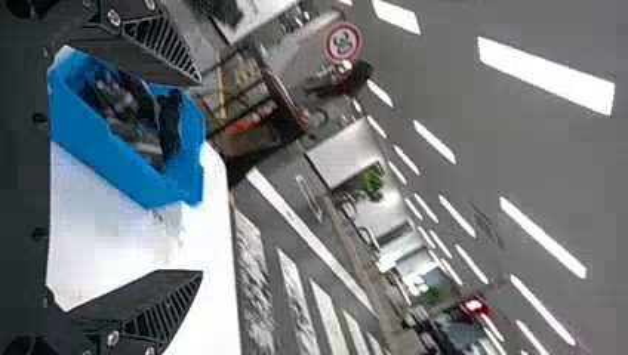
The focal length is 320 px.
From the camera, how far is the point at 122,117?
19.68 inches

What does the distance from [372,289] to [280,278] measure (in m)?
4.40

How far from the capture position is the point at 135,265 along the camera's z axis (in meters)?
0.40

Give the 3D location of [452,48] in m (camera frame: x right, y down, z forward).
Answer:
(1.410, -1.357, 3.382)

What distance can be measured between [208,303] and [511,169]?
159.39 inches

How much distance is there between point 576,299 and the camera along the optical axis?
403.0 centimetres

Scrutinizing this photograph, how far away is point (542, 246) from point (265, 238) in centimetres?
351.5

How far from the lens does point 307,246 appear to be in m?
4.64

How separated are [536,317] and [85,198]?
287.61 inches

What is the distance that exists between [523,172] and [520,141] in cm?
46.0

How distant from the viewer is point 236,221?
2.79 metres

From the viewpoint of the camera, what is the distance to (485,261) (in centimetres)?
677.1

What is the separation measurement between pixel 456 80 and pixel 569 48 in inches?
64.45

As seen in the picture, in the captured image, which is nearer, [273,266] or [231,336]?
[231,336]

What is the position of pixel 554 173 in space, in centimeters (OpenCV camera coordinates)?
(222.4, -2.2, 301.1)

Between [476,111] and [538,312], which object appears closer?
[476,111]

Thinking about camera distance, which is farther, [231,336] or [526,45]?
[526,45]

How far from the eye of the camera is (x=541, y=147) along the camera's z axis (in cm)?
296.2

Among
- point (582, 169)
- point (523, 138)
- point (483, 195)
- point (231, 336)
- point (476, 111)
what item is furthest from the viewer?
point (483, 195)

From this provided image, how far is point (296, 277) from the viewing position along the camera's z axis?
3.38 metres

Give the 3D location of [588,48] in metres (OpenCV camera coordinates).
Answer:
(1.637, -0.779, 1.939)

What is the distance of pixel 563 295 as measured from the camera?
4332mm

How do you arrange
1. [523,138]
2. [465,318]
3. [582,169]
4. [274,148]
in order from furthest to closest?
[465,318] → [523,138] → [582,169] → [274,148]
